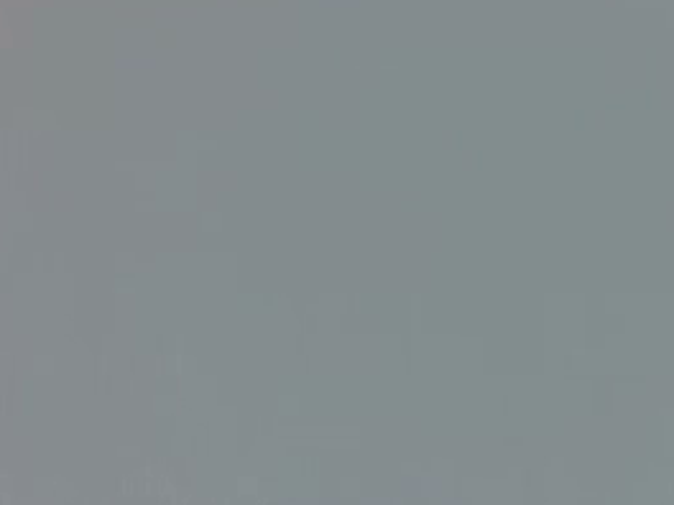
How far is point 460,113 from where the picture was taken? ~32.5 cm
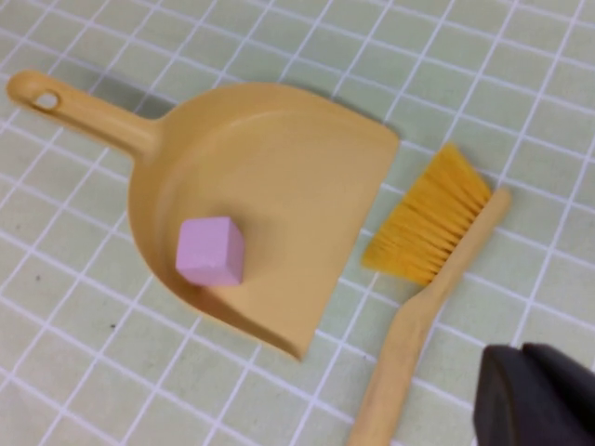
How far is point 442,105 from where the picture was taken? ~43.8 cm
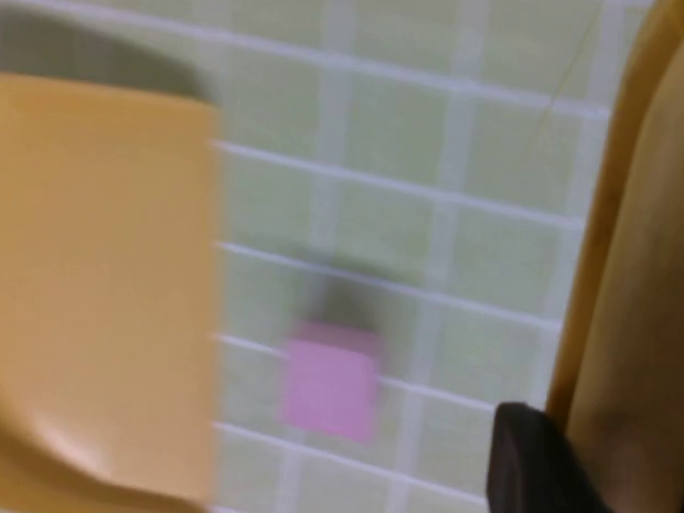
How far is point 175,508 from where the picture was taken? ~30.7 cm
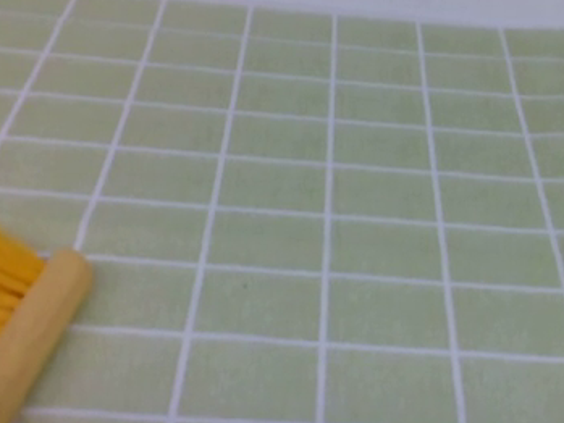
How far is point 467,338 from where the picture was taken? ~36.5 cm
